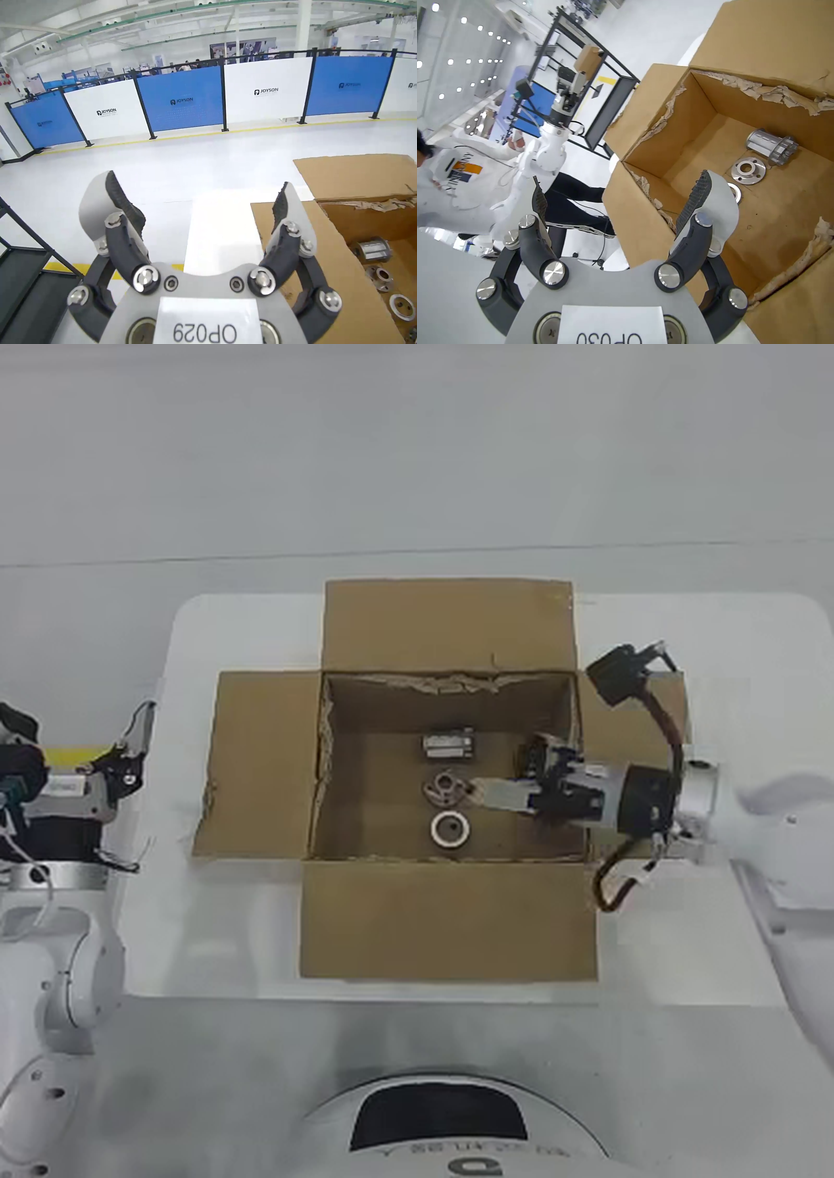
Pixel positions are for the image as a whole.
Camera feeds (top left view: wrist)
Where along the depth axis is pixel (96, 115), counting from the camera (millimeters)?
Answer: About 2860 mm from the camera.
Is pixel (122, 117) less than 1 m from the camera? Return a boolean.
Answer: False
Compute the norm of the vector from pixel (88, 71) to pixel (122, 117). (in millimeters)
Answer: roughly 7862 mm
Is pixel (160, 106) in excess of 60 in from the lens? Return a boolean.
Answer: True
